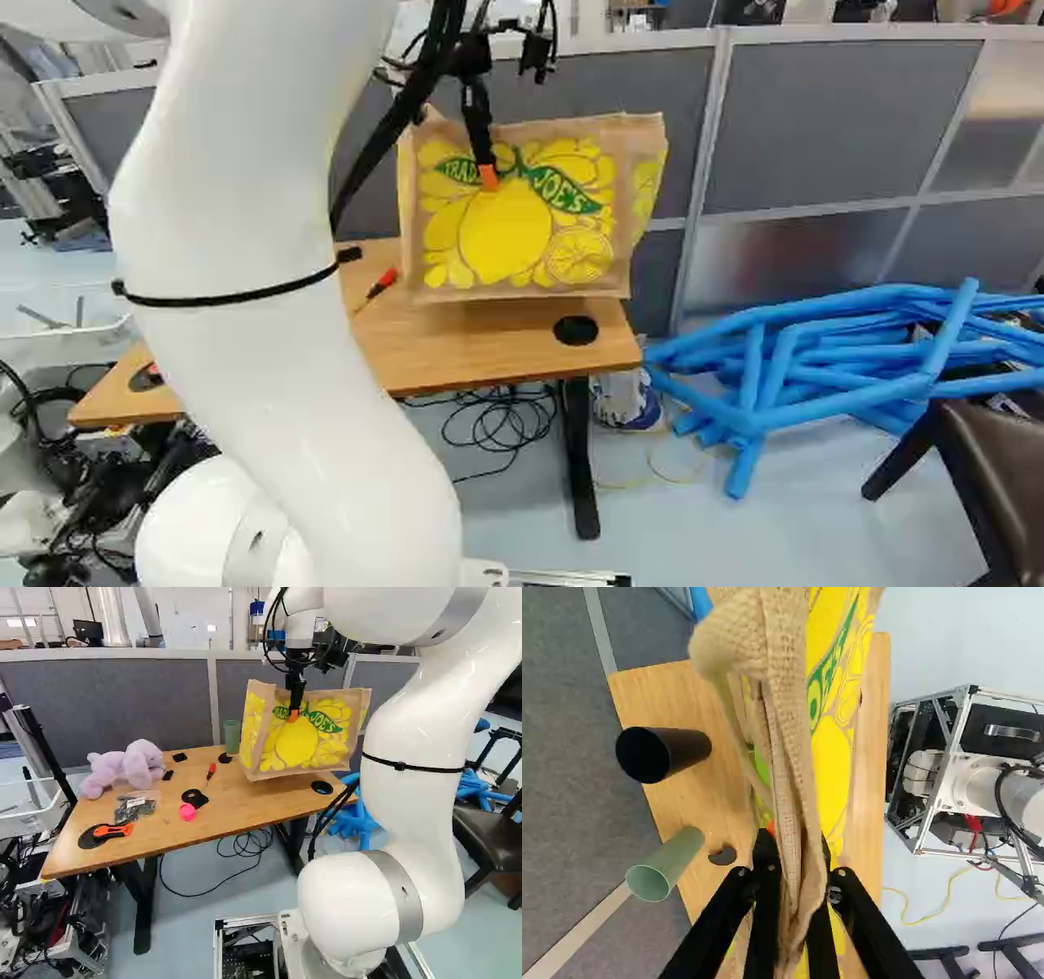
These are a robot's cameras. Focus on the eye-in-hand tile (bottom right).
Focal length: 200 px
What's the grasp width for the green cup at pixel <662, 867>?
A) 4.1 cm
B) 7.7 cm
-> B) 7.7 cm
